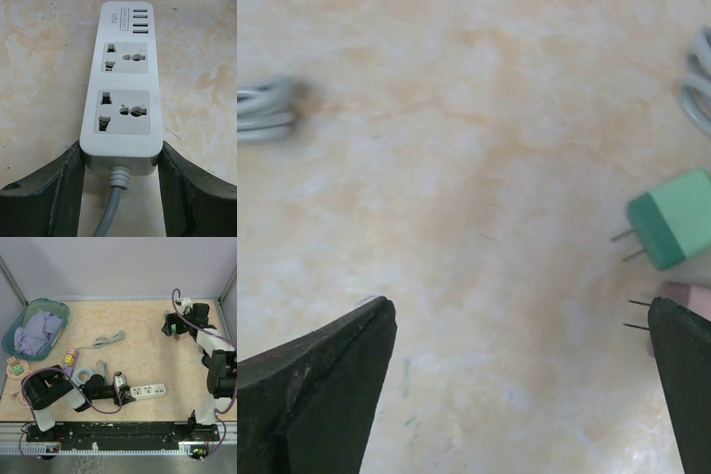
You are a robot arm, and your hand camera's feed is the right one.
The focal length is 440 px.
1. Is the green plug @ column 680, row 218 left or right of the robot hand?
Should be right.
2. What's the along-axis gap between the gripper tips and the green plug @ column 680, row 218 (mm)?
Something like 78 mm.
